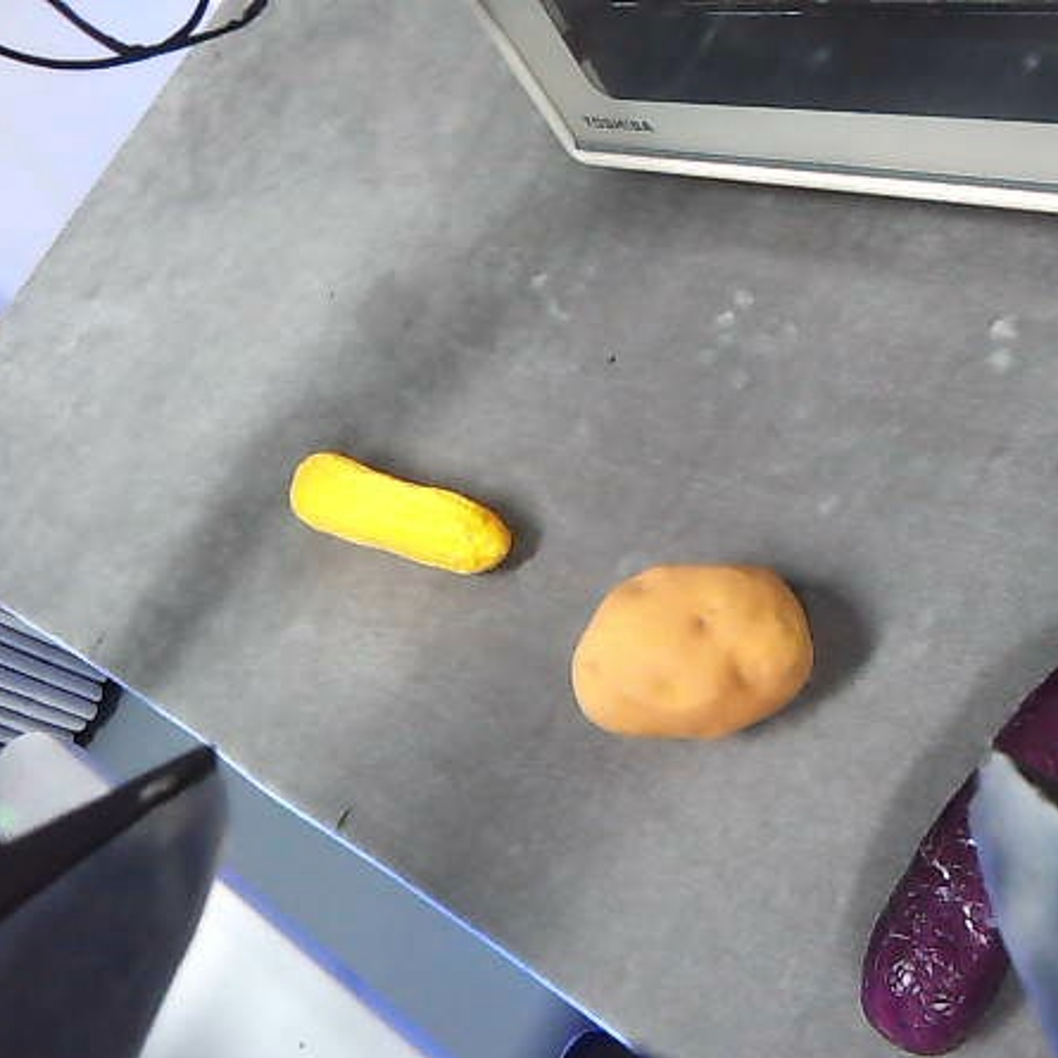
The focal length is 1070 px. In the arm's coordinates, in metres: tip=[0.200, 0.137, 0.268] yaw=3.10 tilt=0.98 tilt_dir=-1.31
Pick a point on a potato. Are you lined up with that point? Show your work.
Potato: pixel (693, 647)
Going straight down, the gripper lands at: (911, 1031)
Offset right in the image ≈ -0.051 m
Offset up in the image ≈ 0.120 m
Image right, in the arm's axes = (cos(yaw), sin(yaw)) = (cos(3.10), sin(3.10)) = (-0.999, 0.042)
Image up, in the arm's axes = (-sin(yaw), cos(yaw)) = (-0.042, -0.999)
Move = offset right · image right + offset up · image up = -0.051 · (-0.999, 0.042) + 0.120 · (-0.042, -0.999) = (0.046, -0.122) m
Goal = tip + move = (0.200, 0.137) + (0.046, -0.122) = (0.246, 0.015) m
Length of the move = √(0.046² + (-0.122)²) = 0.130 m
Lined up (within 0.02 m)? 0.130 ≥ 0.02, so no
